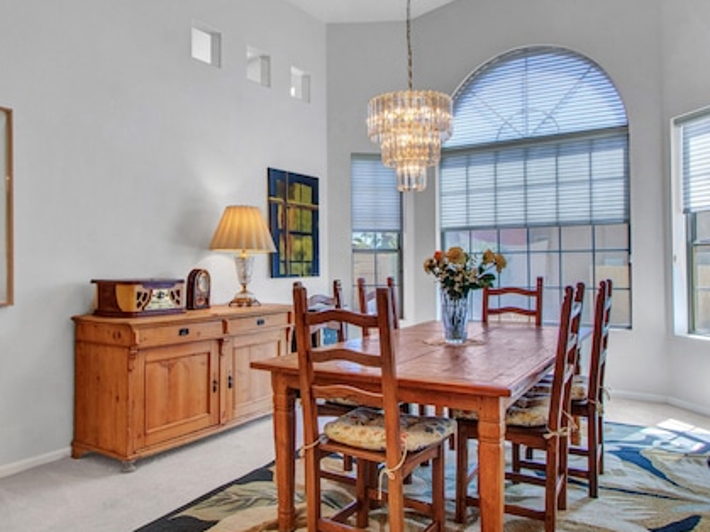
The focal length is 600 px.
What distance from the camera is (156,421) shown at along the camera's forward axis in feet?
11.7

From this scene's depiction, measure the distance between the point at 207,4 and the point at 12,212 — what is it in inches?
93.2

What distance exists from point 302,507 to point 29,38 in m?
3.06

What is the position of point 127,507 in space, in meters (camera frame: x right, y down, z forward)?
(-1.12, 1.19, 2.93)

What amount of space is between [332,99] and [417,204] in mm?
1392

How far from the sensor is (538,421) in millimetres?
2602

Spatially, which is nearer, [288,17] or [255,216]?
[255,216]

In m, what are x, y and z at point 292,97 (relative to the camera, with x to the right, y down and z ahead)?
(-0.61, -1.62, 5.65)

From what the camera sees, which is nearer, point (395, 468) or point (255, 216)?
point (395, 468)

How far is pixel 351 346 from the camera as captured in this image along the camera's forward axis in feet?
9.69

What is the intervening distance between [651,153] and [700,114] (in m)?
0.45

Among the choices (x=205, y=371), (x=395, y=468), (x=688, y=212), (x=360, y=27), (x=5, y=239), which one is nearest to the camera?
(x=395, y=468)

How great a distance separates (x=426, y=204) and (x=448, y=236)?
1.30ft

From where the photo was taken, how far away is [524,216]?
5.73m

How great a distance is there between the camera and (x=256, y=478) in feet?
10.9

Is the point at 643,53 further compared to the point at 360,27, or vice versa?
the point at 360,27

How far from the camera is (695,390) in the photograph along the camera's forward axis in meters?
4.84

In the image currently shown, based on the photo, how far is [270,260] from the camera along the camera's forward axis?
5.38m

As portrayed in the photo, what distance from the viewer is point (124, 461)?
342 cm

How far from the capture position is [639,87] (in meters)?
5.13

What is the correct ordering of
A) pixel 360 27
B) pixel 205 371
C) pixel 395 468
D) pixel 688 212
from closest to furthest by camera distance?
pixel 395 468, pixel 205 371, pixel 688 212, pixel 360 27

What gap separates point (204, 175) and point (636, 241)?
143 inches

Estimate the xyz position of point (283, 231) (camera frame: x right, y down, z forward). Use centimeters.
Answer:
(-67, -33, 555)
